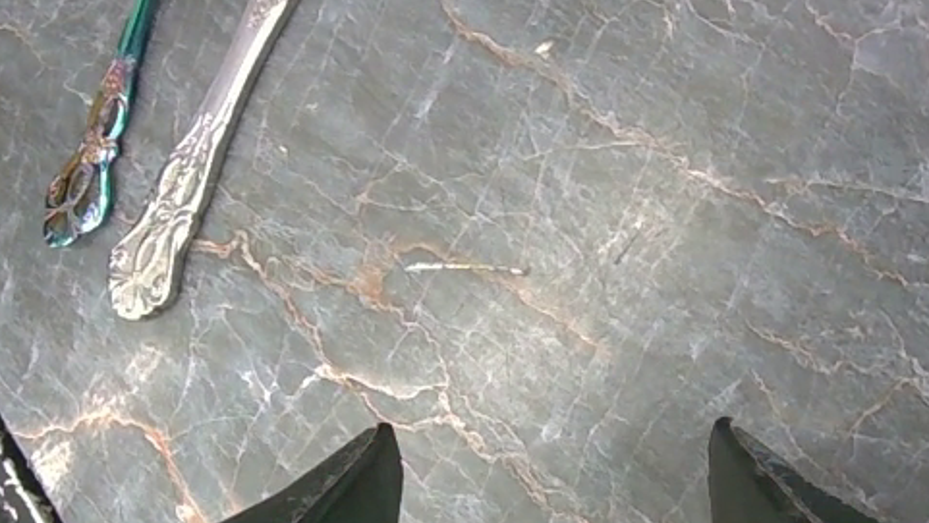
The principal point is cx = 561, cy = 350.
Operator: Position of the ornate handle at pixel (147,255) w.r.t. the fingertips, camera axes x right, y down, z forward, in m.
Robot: (-0.123, -0.045, 0.101)
